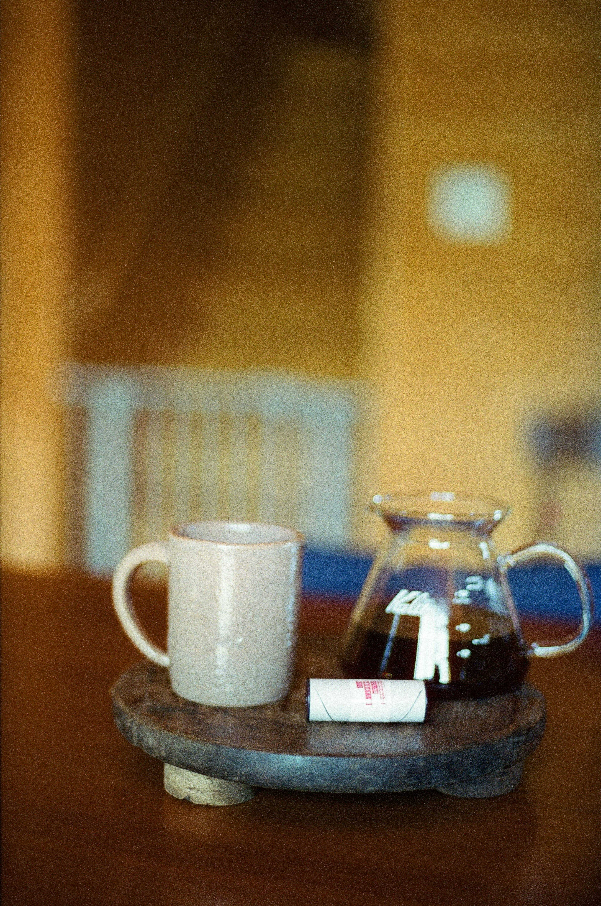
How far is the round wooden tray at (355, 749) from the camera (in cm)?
57.5
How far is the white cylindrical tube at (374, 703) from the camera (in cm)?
59.6
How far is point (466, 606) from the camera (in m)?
0.69
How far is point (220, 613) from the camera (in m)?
0.62
